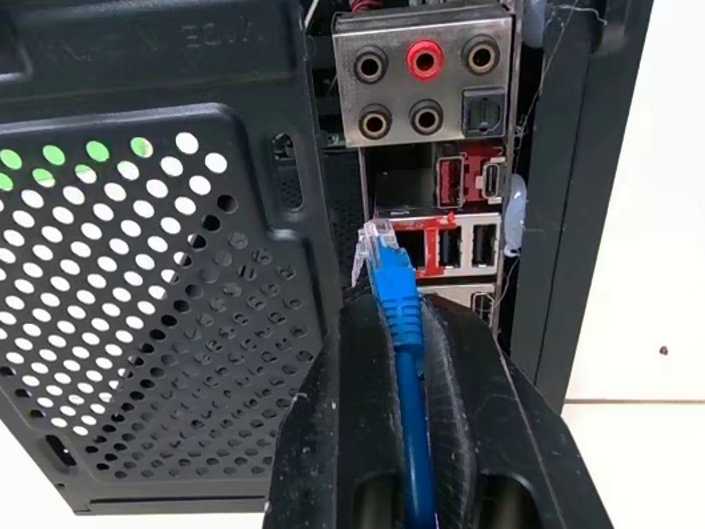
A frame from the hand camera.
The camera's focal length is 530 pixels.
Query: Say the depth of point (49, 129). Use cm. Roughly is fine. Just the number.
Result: 11
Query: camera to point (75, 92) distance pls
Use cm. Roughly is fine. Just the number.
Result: 11
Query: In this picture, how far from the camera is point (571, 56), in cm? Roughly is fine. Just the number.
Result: 11
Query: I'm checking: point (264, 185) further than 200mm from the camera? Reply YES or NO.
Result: NO
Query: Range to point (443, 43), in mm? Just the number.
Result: 108
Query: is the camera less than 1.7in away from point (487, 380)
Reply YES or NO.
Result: NO
